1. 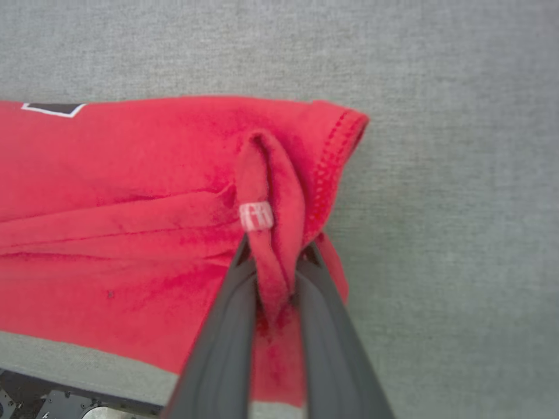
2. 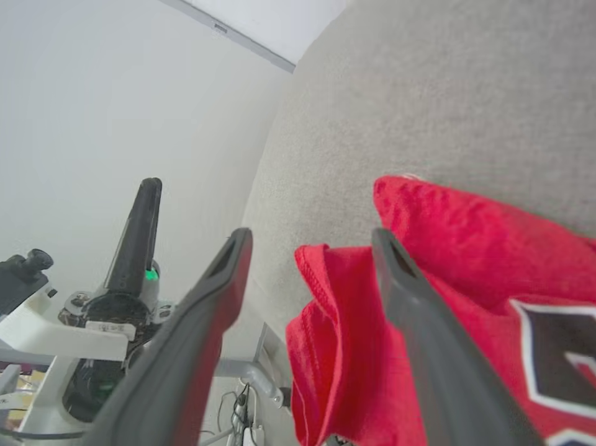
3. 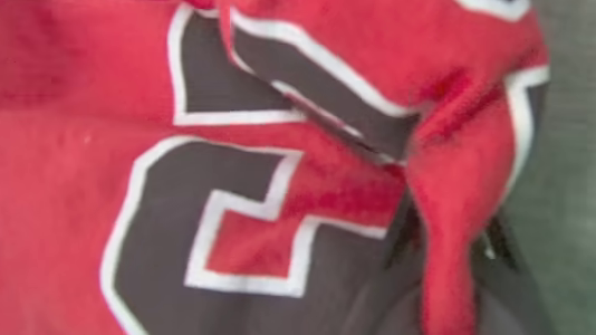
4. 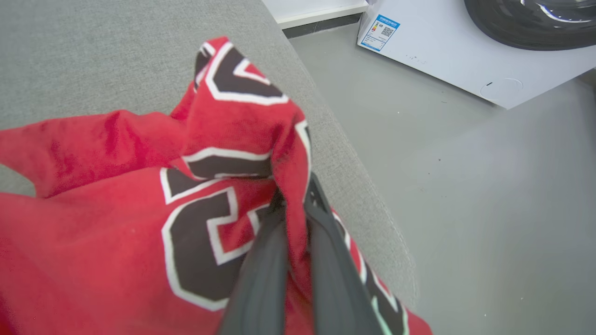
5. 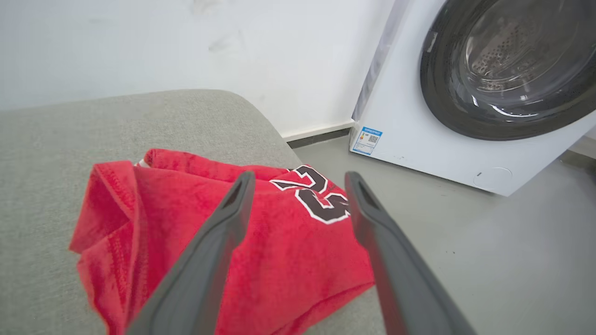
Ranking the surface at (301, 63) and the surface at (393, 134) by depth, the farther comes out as the surface at (393, 134).
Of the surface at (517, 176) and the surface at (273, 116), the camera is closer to the surface at (273, 116).
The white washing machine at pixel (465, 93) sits 23.9in from the camera.
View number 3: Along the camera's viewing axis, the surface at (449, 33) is 2.9in out.
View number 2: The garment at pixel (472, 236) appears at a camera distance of 6.0in.
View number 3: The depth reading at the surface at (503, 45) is 2.8in.
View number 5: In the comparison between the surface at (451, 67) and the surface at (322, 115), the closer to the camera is the surface at (451, 67).
